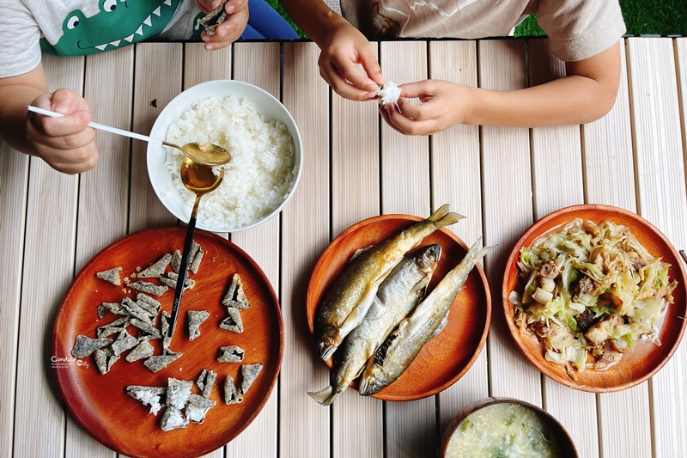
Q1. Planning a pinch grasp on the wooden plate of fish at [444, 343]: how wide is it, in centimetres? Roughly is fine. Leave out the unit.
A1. 20

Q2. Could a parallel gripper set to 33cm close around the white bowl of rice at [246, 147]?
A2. yes

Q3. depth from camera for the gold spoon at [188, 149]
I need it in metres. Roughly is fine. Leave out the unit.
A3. 0.70

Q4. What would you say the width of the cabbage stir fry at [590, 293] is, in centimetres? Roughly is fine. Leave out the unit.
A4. 18

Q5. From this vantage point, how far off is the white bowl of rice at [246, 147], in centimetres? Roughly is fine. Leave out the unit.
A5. 73

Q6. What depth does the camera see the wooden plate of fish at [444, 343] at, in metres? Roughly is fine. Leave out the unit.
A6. 0.74

